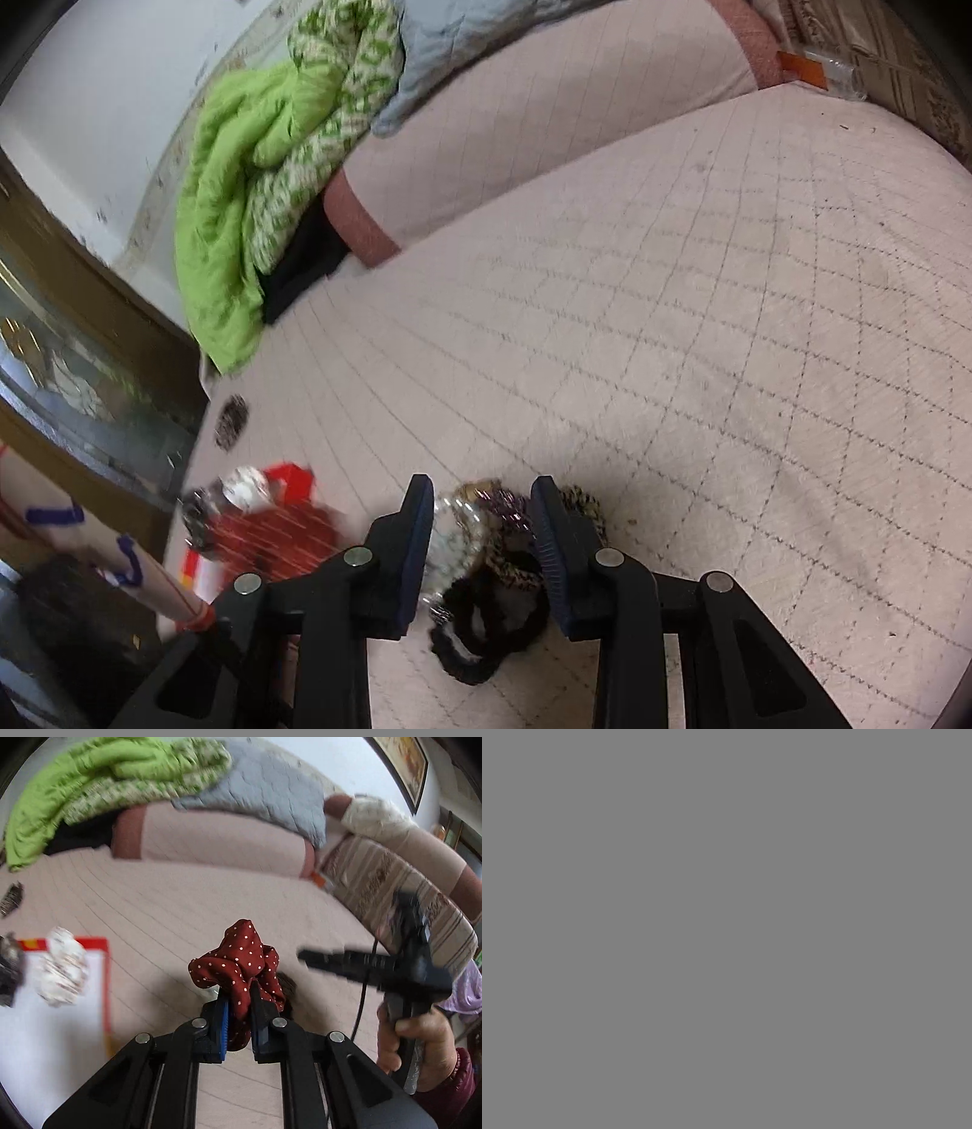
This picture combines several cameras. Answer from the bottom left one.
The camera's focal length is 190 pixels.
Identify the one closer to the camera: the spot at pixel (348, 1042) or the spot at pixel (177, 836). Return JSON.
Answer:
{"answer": "spot at pixel (348, 1042)"}
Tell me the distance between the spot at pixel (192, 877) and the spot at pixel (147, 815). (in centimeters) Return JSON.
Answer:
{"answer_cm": 26.5}
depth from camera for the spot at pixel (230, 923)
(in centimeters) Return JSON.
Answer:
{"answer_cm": 34.5}
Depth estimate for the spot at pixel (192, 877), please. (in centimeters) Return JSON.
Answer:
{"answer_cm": 44.0}
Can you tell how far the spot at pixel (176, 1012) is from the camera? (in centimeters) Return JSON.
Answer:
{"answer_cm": 18.7}
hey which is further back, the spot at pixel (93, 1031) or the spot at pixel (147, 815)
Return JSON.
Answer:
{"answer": "spot at pixel (147, 815)"}
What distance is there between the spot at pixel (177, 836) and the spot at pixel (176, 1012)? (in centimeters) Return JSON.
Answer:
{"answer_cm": 50.2}
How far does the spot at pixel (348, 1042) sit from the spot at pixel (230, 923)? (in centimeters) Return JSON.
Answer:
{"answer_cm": 30.2}
